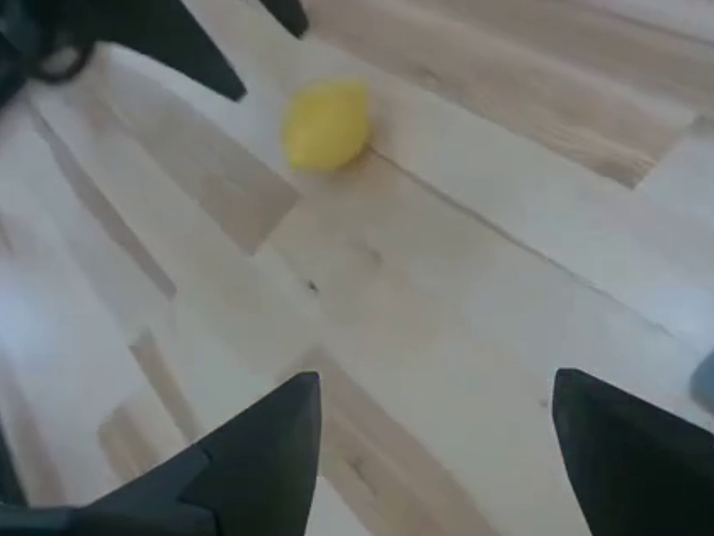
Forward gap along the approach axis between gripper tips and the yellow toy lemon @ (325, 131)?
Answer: 19.2 cm.
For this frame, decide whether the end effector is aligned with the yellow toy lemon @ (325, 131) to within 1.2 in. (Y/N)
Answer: N.
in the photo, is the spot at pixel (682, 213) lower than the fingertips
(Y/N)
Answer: N.
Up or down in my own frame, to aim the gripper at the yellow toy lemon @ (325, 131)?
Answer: Up.
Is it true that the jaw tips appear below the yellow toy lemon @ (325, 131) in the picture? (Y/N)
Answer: Y.
